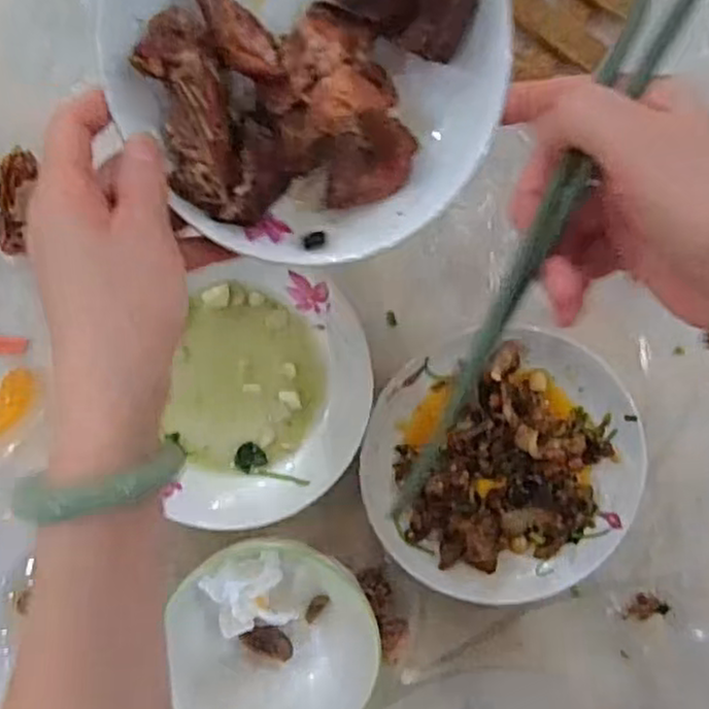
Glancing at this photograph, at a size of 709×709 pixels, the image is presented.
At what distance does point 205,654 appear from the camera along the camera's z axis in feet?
1.43

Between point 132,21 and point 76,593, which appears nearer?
point 76,593

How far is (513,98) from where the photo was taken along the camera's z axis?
336mm

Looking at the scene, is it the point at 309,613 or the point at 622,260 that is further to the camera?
the point at 309,613

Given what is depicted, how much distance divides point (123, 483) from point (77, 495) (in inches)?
0.66

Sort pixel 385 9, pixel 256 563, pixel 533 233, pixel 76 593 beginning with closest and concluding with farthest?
pixel 76 593
pixel 533 233
pixel 385 9
pixel 256 563

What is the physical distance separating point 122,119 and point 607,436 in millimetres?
320

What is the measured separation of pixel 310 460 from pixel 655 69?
0.27 m

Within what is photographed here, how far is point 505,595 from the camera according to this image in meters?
0.45

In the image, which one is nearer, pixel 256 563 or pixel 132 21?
pixel 132 21

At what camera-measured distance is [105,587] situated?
270 mm

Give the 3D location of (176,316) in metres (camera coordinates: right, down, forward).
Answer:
(-0.070, -0.013, 0.292)

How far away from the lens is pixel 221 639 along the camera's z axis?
0.44m

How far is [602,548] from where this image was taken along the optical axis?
1.458ft

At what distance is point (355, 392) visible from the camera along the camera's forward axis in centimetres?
43.9

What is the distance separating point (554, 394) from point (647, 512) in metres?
0.10

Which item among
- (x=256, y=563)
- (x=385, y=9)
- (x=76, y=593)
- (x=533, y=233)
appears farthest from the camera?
(x=256, y=563)

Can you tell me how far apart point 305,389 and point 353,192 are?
144 millimetres

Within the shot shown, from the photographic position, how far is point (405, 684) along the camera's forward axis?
1.538 ft

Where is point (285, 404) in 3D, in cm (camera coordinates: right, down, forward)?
(-4.3, 3.3, 45.0)

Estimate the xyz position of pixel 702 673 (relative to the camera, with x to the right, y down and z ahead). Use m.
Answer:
(0.227, 0.211, 0.469)

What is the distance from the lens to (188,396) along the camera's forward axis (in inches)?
17.75

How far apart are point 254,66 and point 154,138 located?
55 mm
